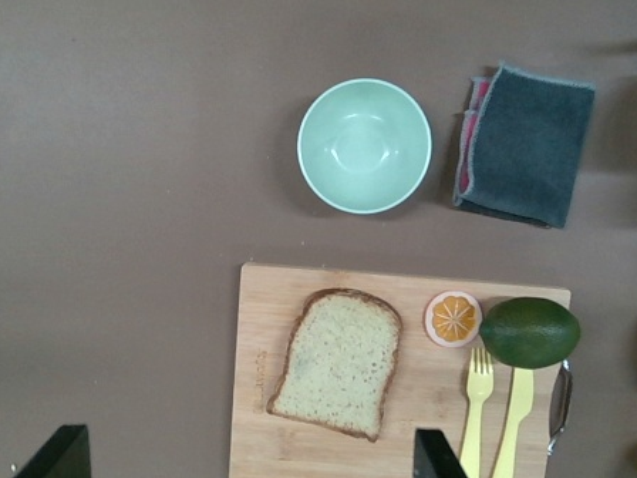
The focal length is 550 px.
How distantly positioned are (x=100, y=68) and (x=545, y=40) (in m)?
0.438

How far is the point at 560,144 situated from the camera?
1.766ft

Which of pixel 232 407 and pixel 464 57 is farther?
pixel 232 407

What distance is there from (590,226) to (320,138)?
286mm

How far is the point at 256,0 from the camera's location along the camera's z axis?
1.751ft

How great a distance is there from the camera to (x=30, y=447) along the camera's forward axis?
58.3 centimetres

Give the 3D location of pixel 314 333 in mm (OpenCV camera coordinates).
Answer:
(-4, 94, 549)

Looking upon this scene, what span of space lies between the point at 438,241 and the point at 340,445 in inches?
9.29

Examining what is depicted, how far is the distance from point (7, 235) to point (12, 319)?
90mm

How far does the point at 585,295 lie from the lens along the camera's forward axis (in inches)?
22.48

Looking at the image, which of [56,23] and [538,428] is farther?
[538,428]

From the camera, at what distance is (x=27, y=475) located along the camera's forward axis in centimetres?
11.9

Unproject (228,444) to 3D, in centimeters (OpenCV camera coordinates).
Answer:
(-9.7, 22.1, 58.5)

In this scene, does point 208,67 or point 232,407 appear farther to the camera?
point 232,407

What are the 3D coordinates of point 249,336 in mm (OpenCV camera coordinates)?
(-71, 99, 559)

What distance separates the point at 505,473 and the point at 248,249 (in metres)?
0.352

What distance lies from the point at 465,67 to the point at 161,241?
349 mm

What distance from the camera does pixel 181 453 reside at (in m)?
0.585

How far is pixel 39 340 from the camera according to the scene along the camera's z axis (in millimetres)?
570

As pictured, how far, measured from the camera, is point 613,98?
0.549 metres

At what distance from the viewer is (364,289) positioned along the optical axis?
55.6 cm
